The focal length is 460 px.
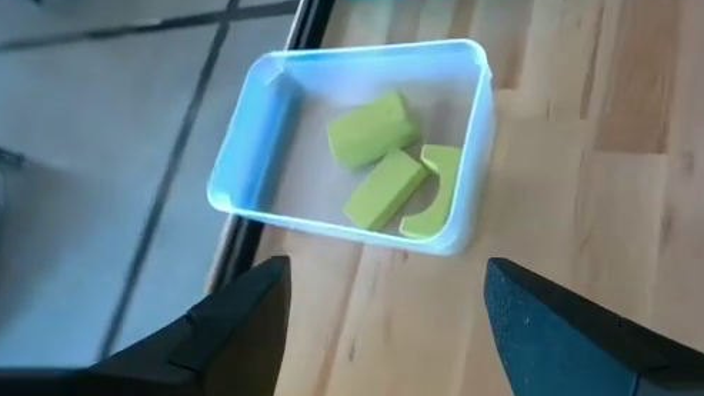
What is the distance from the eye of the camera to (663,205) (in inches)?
10.00

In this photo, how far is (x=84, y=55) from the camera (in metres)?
2.456

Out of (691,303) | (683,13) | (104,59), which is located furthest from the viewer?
(104,59)

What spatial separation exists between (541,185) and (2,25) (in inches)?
148.69

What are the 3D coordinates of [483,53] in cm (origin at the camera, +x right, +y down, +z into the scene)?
(7.6, -8.4, 26.8)

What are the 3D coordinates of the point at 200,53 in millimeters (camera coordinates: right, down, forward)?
(-632, -602, 1931)

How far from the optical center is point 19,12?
2940 mm

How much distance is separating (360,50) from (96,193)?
6.458 ft

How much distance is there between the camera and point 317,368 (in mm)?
322

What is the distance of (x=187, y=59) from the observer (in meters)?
1.964

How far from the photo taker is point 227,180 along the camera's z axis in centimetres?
34.8

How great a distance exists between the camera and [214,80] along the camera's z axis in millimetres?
1822

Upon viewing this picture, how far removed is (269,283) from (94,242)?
202.4 cm

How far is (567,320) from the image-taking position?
75 mm

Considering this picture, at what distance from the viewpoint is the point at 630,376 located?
0.062m

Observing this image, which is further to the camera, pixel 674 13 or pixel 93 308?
pixel 93 308

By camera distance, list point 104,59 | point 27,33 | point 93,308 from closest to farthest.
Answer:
point 93,308, point 104,59, point 27,33

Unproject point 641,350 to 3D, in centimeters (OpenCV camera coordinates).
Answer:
(4.1, 2.2, 6.5)

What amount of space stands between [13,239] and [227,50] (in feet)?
4.522

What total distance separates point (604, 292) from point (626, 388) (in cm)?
21.8

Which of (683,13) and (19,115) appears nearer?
(683,13)

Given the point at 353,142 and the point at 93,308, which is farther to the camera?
the point at 93,308

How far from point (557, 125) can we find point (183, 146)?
167.4 centimetres
